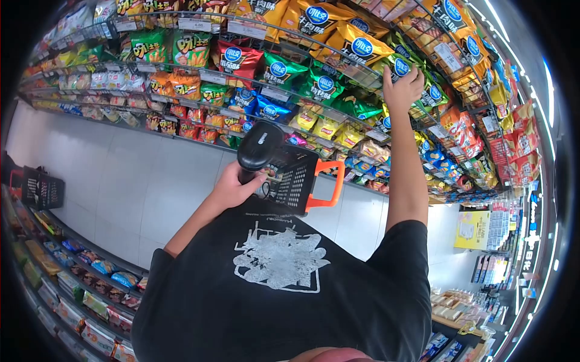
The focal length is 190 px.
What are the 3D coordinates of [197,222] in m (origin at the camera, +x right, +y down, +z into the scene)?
(-0.189, 0.093, 0.366)

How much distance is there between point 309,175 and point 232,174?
78.5cm

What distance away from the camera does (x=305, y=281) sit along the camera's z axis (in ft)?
0.817

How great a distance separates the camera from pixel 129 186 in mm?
1189

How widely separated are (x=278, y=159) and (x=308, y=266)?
3.860 feet

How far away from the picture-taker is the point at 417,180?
325 mm

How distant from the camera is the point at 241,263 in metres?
0.263

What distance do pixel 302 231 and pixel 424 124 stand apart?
2.325 feet

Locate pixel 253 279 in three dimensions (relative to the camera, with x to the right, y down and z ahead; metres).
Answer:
(-0.043, 0.143, 0.237)

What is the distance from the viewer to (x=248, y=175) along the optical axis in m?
0.366

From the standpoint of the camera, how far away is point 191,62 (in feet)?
1.659

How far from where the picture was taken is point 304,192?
1.067 meters

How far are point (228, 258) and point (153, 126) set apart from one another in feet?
4.305

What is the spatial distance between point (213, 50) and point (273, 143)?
0.562 meters

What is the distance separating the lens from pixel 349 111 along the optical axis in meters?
0.628

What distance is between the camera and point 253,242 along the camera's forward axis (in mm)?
334

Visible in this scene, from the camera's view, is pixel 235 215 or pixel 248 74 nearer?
pixel 235 215

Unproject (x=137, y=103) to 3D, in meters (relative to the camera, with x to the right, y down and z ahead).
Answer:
(-0.933, -0.486, 0.830)

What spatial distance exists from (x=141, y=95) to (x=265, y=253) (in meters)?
1.006
